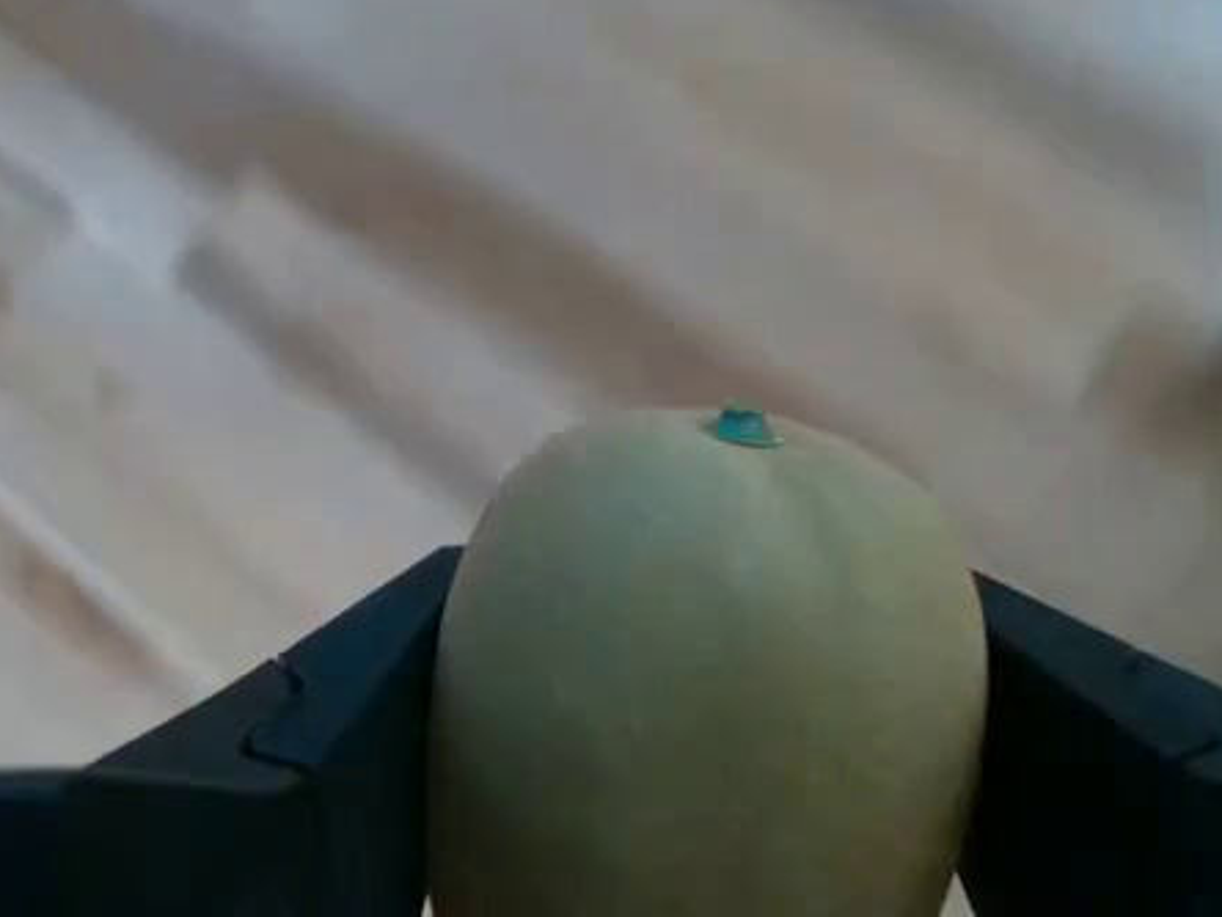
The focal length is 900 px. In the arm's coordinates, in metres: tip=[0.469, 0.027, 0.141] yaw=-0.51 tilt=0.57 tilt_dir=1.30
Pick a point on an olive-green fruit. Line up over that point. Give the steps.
Olive-green fruit: at (711, 667)
Where the gripper would land: (690, 574)
Gap right in the picture ≈ 0.004 m
Gap up in the picture ≈ -0.008 m
Picture right, in the arm's axes = (cos(yaw), sin(yaw)) = (cos(-0.51), sin(-0.51)) = (0.873, -0.488)
Picture up, in the arm's axes = (-sin(yaw), cos(yaw)) = (0.488, 0.873)
Move = gap right × picture right + gap up × picture up = 0.004 × (0.873, -0.488) + (-0.008) × (0.488, 0.873) = (0.000, -0.009) m
Target = tip + move = (0.469, 0.027) + (0.000, -0.009) = (0.469, 0.018) m
Length of the move = √(0.000² + (-0.009)²) = 0.009 m
Lined up before moving (within 0.02 m)? 0.009 < 0.02, so yes
